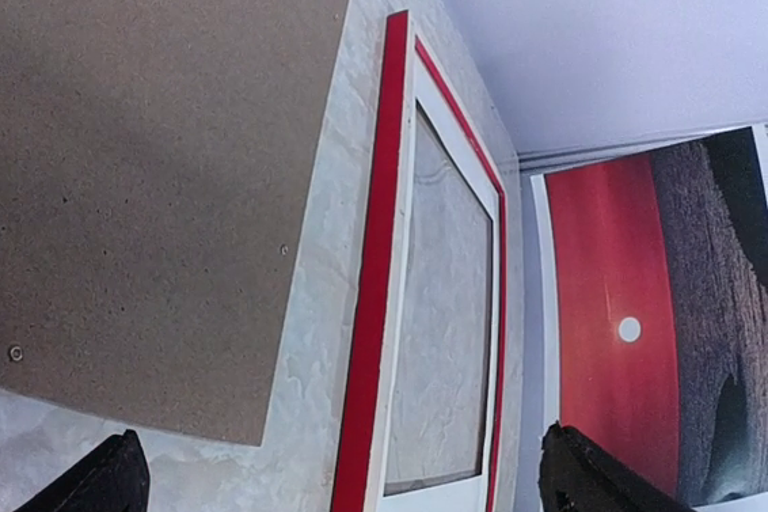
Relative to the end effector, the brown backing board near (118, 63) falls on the left.
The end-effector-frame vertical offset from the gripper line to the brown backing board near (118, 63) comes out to 2.8 in up.
